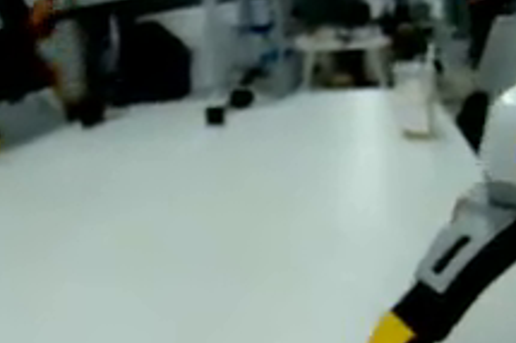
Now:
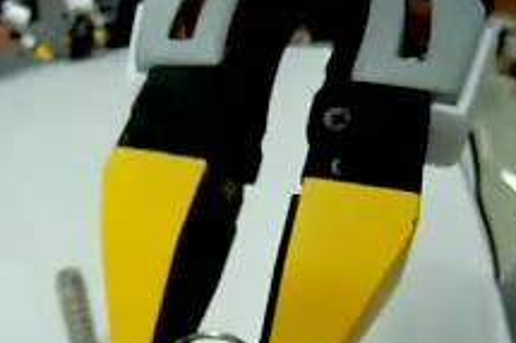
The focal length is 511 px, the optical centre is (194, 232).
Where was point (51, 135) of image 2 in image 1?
[89, 235]
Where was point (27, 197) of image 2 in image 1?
[86, 332]
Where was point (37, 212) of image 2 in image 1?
out of view
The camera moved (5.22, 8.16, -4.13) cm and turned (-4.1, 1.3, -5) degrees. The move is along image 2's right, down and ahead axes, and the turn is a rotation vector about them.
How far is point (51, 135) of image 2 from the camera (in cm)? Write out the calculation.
Match in image 1: (89, 235)
Lens distortion: too large to triangulate
Depth by eye ≈ 69.6 cm
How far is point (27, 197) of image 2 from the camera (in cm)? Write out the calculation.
Match in image 1: (86, 332)
Lens distortion: too large to triangulate
Depth by eye ≈ 48.3 cm
